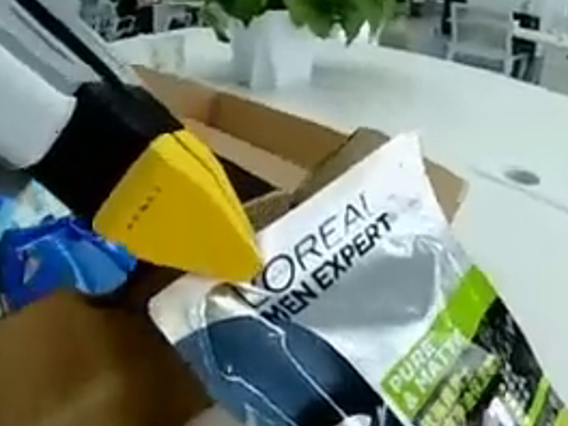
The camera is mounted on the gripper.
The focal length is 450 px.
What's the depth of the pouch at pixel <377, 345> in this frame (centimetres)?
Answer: 13.0
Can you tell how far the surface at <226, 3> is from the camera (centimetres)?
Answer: 64.3
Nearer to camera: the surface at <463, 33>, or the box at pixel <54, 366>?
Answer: box at pixel <54, 366>
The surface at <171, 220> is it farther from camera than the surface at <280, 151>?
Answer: No.
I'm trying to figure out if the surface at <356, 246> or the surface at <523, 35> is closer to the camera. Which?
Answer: surface at <356, 246>
